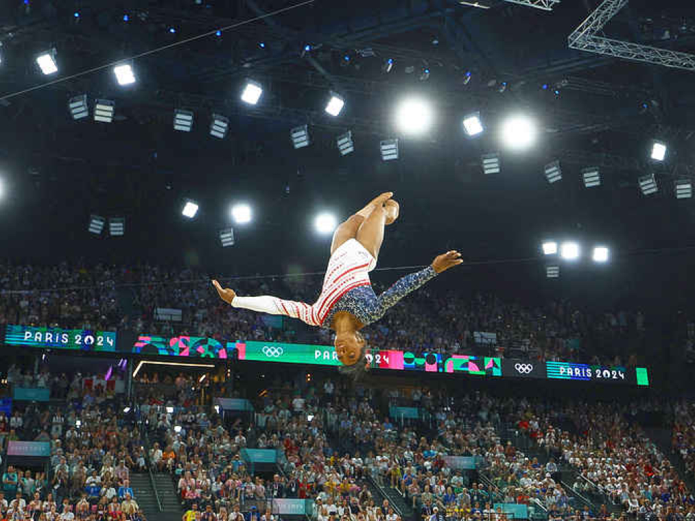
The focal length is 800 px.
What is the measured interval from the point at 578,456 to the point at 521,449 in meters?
1.77

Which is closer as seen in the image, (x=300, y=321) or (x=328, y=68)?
(x=328, y=68)

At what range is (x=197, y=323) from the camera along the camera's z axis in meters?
25.8

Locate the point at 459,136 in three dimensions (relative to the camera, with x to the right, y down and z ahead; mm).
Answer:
(2986, -3324, 21456)

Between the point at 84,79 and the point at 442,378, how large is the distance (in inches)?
703

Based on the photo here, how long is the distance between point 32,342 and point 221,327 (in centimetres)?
575

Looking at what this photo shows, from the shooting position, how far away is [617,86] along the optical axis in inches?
788

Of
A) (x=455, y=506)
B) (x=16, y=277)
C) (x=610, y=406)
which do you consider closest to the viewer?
(x=455, y=506)

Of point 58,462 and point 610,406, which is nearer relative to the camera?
point 58,462

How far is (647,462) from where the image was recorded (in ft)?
84.5

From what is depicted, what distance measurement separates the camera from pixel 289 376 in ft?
92.1

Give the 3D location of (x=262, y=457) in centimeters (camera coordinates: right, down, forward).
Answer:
(-229, 530, 2166)

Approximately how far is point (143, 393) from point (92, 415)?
3285mm

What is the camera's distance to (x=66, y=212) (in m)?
27.9

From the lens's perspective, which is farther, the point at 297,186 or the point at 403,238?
the point at 403,238

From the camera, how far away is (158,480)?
1978 centimetres

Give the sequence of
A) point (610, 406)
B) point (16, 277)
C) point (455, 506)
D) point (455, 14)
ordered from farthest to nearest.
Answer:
1. point (610, 406)
2. point (16, 277)
3. point (455, 506)
4. point (455, 14)

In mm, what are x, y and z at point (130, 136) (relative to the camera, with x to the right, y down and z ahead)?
(-6350, -3616, 23564)

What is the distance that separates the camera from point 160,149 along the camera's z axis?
2404cm

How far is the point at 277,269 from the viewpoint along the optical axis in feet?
106

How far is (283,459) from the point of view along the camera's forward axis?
2155cm

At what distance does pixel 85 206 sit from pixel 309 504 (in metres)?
13.9

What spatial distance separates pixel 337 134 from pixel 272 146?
2804 millimetres
